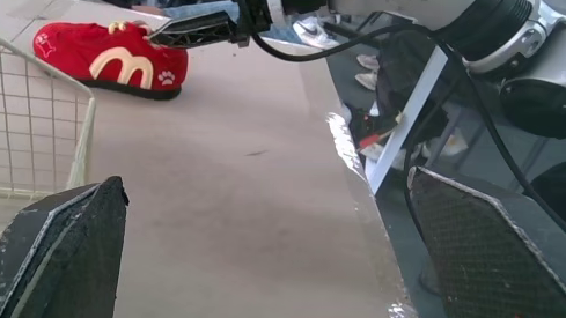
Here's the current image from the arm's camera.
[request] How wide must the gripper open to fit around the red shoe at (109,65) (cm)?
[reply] 6.7 centimetres
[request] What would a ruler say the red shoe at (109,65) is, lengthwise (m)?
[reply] 0.158 metres
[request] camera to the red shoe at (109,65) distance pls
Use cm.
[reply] 46.3 centimetres
